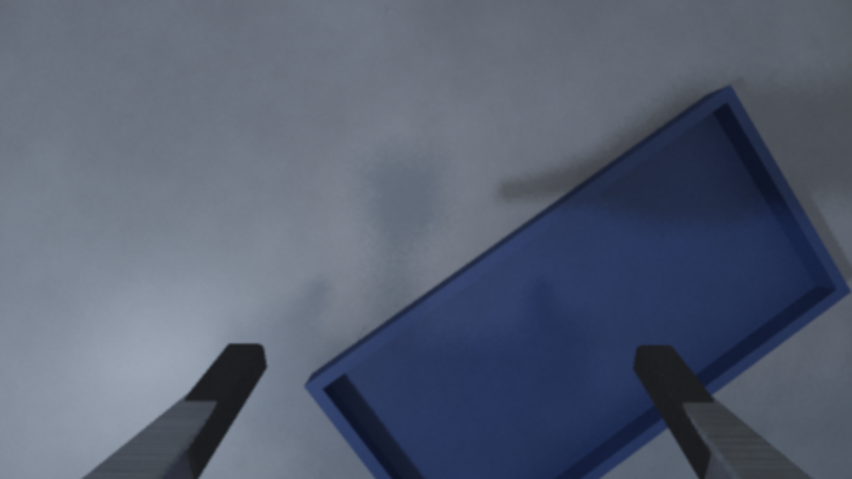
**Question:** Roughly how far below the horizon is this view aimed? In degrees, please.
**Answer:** 87 deg

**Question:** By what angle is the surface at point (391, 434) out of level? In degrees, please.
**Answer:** 0 deg

